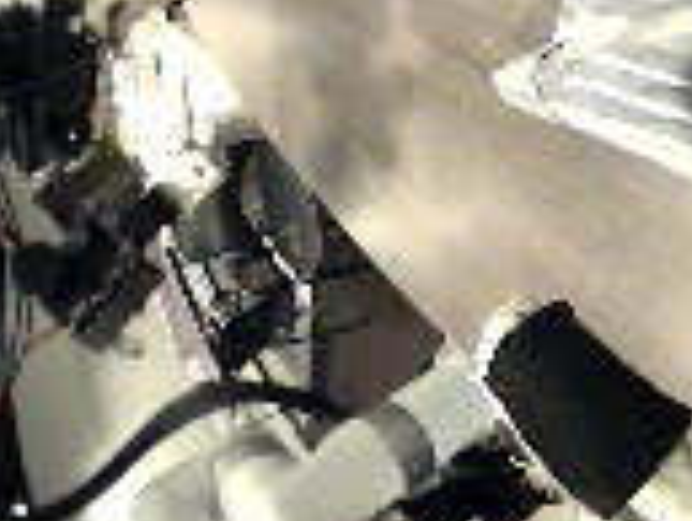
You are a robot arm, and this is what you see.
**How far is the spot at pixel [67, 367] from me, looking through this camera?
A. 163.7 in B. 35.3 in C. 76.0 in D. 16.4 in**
A. 163.7 in

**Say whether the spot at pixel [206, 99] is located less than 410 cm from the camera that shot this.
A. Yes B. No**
A. Yes

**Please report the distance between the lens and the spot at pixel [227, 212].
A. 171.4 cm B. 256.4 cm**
A. 171.4 cm

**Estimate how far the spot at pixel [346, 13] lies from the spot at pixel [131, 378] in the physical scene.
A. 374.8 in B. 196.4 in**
B. 196.4 in

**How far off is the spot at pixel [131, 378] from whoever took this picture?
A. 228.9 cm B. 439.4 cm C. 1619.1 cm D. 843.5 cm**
B. 439.4 cm

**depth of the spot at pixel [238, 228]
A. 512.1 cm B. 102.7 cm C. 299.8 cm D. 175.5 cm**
D. 175.5 cm

